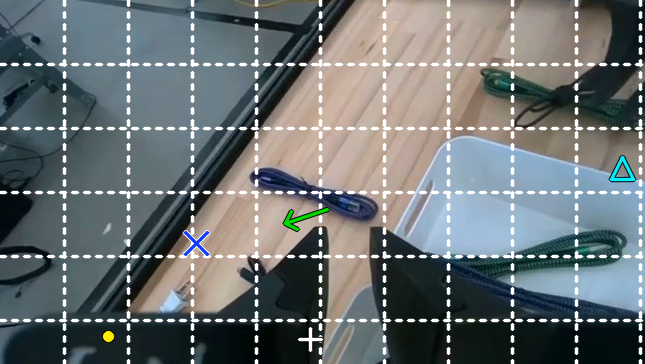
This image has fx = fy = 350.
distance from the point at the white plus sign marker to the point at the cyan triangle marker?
Looks like 384 millimetres.
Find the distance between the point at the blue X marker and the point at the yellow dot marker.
About 425 millimetres.
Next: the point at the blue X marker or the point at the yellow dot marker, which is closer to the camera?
Going with the point at the yellow dot marker.
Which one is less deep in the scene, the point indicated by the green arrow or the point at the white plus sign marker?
It looks like the point at the white plus sign marker is nearer.
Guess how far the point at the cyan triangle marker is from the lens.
Approximately 325 millimetres.
